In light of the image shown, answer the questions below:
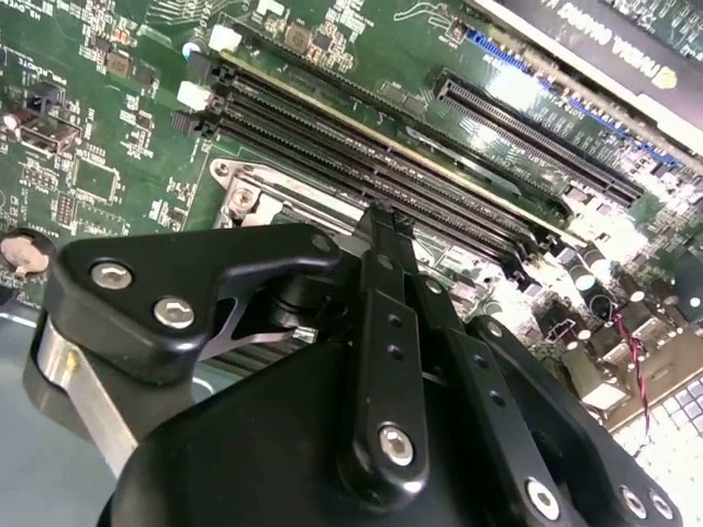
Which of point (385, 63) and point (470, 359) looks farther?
point (385, 63)

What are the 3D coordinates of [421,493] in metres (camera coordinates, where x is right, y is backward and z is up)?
(0.011, -0.065, -0.035)

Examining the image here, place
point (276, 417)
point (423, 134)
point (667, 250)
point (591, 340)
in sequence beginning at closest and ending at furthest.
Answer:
point (276, 417) → point (423, 134) → point (667, 250) → point (591, 340)

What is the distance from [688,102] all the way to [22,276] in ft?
0.84

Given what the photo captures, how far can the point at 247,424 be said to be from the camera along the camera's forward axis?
0.06m

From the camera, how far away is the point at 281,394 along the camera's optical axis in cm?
7.1

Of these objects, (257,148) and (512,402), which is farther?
(257,148)

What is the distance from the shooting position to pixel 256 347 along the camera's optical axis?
0.22 metres

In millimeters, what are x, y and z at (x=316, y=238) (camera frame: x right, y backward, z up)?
(-8, -112, 6)

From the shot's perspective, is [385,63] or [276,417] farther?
[385,63]

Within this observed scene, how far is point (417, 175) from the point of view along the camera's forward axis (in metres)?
0.17

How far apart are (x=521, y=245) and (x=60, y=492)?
0.21m

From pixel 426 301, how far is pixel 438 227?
7.4 centimetres

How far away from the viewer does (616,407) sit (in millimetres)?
206

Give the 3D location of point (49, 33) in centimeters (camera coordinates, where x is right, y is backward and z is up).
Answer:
(-10.2, -14.6, 7.7)

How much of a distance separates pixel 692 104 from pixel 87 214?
0.21 metres

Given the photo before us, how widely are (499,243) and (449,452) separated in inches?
4.96

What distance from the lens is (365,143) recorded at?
162 mm

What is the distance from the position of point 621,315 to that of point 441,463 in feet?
0.57

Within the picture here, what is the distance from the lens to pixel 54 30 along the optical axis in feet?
0.48

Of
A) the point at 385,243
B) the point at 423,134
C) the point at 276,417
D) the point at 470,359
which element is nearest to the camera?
the point at 276,417

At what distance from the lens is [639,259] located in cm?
19.1

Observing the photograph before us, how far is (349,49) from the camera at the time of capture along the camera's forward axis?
0.481ft
